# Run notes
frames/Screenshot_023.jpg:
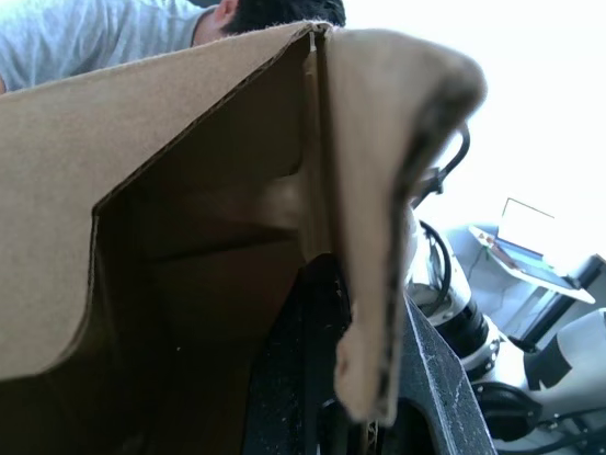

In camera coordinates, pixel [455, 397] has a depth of six centimetres.
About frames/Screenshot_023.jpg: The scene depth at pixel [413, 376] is six centimetres.
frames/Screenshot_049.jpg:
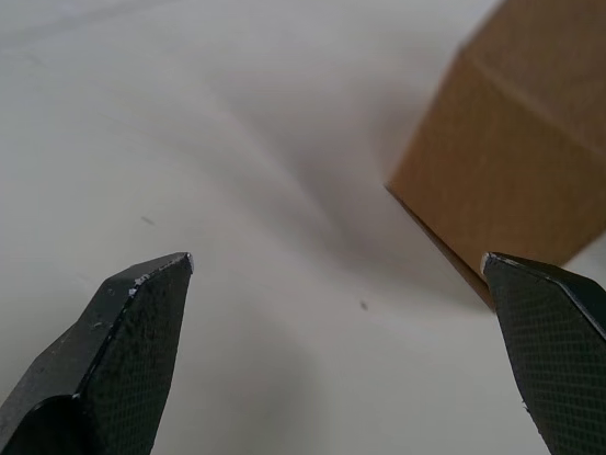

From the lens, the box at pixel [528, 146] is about thirteen centimetres away.
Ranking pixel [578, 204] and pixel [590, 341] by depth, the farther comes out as pixel [578, 204].
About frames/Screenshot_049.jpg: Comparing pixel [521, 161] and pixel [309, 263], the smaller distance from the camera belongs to pixel [521, 161].
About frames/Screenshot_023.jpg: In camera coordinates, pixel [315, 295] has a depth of eight centimetres.
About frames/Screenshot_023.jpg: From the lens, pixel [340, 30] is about six centimetres away.
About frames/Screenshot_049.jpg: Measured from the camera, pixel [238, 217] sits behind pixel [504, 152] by two centimetres.
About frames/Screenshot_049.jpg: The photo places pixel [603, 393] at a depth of six centimetres.
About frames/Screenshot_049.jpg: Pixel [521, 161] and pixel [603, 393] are nine centimetres apart.
